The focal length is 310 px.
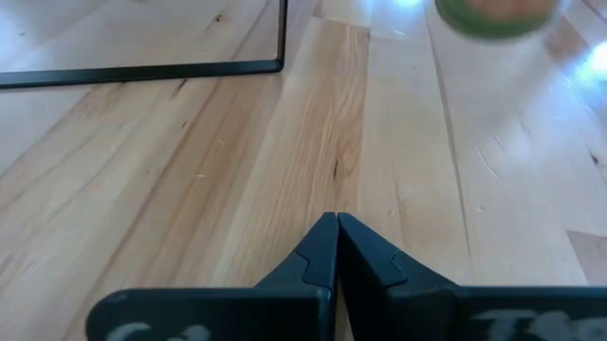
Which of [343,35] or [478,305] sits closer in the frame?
[478,305]

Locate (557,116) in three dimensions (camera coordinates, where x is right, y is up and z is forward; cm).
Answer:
(14.6, 3.3, 17.8)

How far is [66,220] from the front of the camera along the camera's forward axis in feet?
0.343

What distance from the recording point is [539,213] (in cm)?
13.0

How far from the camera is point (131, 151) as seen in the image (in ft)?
0.415

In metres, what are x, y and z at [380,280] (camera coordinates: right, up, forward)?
(0.015, -0.022, 0.062)

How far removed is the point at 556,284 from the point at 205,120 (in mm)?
155

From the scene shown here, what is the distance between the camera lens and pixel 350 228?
0.302 ft

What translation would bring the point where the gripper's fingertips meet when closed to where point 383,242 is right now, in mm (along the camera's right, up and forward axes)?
(10, 1, -28)

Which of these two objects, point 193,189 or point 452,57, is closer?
point 193,189

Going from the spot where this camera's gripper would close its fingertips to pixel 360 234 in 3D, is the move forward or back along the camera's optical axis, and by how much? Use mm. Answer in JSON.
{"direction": "back", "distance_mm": 22}

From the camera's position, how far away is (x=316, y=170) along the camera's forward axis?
131mm

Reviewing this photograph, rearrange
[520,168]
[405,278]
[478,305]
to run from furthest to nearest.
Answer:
[520,168] → [405,278] → [478,305]

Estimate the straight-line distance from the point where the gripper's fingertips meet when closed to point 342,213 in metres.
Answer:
0.006

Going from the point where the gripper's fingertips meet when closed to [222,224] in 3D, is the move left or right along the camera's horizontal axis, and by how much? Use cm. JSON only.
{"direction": "left", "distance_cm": 4.0}

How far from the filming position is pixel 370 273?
6.9 cm

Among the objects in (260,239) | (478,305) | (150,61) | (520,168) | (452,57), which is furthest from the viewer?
(452,57)

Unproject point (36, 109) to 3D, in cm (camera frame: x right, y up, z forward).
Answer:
(-12.0, 2.9, 13.6)

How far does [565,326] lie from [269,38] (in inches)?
7.84

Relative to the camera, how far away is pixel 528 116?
0.174 meters

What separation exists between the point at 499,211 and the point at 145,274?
137 mm

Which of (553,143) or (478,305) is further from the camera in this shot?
(553,143)

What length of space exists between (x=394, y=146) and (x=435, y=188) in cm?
2.7

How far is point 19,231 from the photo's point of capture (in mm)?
100

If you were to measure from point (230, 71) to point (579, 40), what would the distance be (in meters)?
0.284

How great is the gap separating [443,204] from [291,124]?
0.250 ft

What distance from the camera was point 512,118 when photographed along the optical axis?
171 mm
